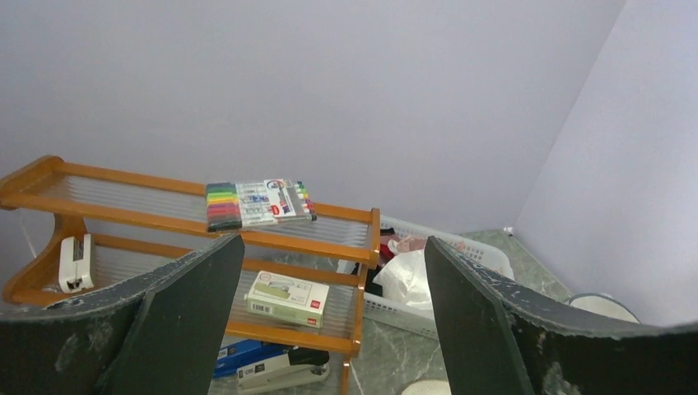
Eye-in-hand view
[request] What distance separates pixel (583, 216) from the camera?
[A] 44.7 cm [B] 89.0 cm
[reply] B
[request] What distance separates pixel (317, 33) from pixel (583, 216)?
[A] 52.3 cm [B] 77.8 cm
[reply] B
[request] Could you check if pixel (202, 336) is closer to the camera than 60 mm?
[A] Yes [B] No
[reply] B
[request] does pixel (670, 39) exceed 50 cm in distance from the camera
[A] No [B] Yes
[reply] B
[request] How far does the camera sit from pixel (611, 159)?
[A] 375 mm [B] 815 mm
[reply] B
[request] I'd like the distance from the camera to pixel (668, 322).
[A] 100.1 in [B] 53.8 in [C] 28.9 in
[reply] C
